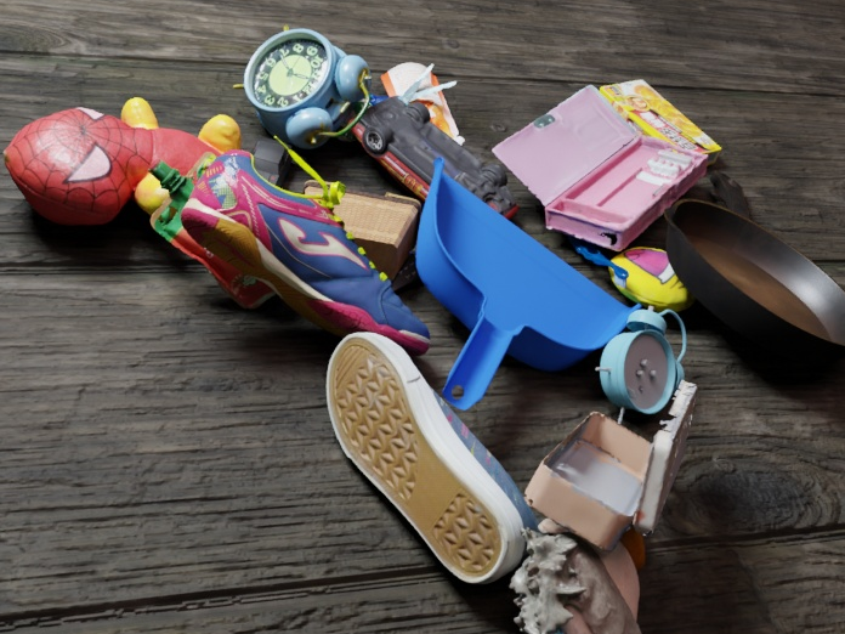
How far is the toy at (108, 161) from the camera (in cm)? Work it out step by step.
Opposite edges: (11, 176), (241, 139)
Actual span: about 21.2 cm
Span in the image = sqrt((241 - 11)^2 + (176 - 139)^2) = 233 px
Focal length: about 1110 px
Depth = focal length * actual span / span in the image = 1110 * 21.2 / 233 = 101.0 cm
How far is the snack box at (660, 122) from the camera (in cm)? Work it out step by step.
Opposite edges: (598, 87), (721, 149)
Actual span: about 16.8 cm
Span in the image = sqrt((721 - 598)^2 + (149 - 87)^2) = 138 px
Depth = focal length * actual span / span in the image = 1110 * 16.8 / 138 = 135.1 cm
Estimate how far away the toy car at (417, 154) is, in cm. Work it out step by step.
Opposite edges: (368, 107), (511, 218)
Actual span: about 18.8 cm
Span in the image = sqrt((511 - 368)^2 + (218 - 107)^2) = 181 px
Depth = focal length * actual span / span in the image = 1110 * 18.8 / 181 = 115.3 cm
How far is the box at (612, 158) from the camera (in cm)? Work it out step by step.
Opposite edges: (493, 148), (706, 167)
Actual span: about 23.4 cm
Span in the image = sqrt((706 - 493)^2 + (167 - 148)^2) = 214 px
Depth = focal length * actual span / span in the image = 1110 * 23.4 / 214 = 121.4 cm
